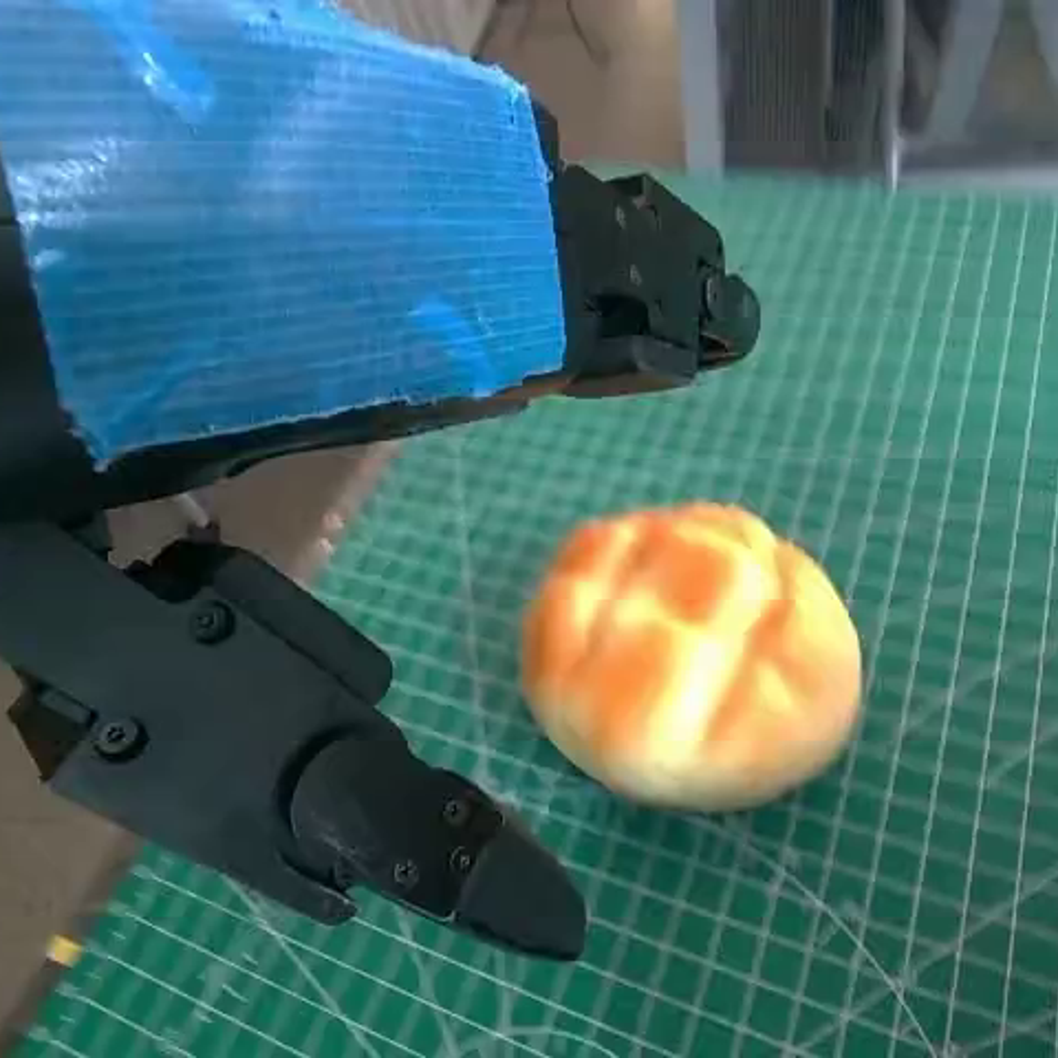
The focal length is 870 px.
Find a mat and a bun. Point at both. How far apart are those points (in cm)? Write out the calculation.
Mat: pixel (1052, 441), depth ≈ 25.8 cm
Bun: pixel (688, 653), depth ≈ 17.8 cm
Offset across the image ≈ 13.2 cm
Depth offset = 25.8 − 17.8 = 8.0 cm
Straight-line distance = √(offset across the image² + depth offset²) = √(13.2² + 8.0²) = 15.4 cm
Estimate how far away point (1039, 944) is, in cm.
18.0
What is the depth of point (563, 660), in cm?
18.7
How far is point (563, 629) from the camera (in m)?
0.191
